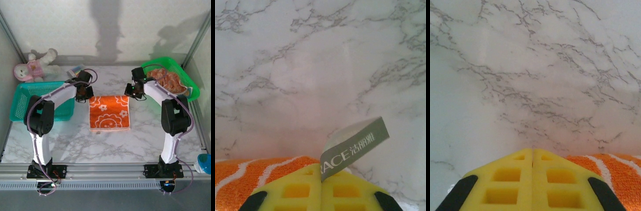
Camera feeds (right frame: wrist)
the white grey-veined marble worktop near [523, 66] distance from lens	13.9 cm
Euclidean the white grey-veined marble worktop near [523, 66]–pixel [446, 144]	8.7 cm
pixel [632, 159] vs pixel [603, 89] farther	pixel [603, 89]
pixel [472, 131] vs pixel [604, 84] nearer	pixel [472, 131]
camera-to-pixel [446, 144] distance	13.2 cm
distance between pixel [614, 45] and pixel [472, 131]	14.5 cm
pixel [614, 45] depth from viewpoint	15.8 cm
